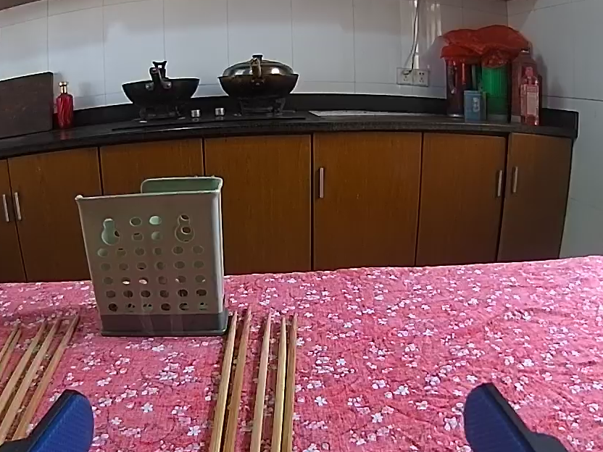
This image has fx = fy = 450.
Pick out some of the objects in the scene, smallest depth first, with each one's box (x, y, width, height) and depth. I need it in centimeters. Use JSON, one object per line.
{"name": "black wok", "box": [122, 62, 77, 45], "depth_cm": 152.3}
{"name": "black wok", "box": [220, 74, 79, 25], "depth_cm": 160.5}
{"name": "gas stove", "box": [112, 106, 199, 24], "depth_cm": 161.8}
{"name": "red plastic bag", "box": [441, 25, 90, 42], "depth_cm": 171.3}
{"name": "green bucket", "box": [481, 65, 29, 57], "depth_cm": 176.8}
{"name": "red bottle", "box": [54, 81, 20, 48], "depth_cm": 179.2}

